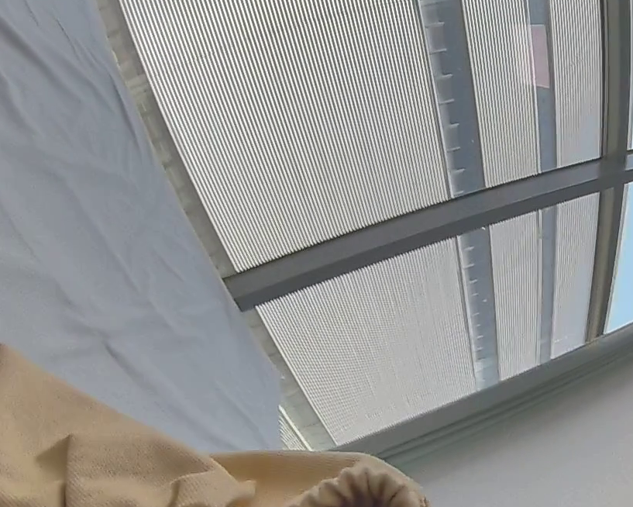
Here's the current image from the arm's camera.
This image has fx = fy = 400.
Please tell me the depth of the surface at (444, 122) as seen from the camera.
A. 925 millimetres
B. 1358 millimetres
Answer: B
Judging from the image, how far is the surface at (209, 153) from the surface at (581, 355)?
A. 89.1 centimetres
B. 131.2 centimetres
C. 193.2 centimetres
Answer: C
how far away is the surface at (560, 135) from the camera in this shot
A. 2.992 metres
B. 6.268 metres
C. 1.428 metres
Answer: C
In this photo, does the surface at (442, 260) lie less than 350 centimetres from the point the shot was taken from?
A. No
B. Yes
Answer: B
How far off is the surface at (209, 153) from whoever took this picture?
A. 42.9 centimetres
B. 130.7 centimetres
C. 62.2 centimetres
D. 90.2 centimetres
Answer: B
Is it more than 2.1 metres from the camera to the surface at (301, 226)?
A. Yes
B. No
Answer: B
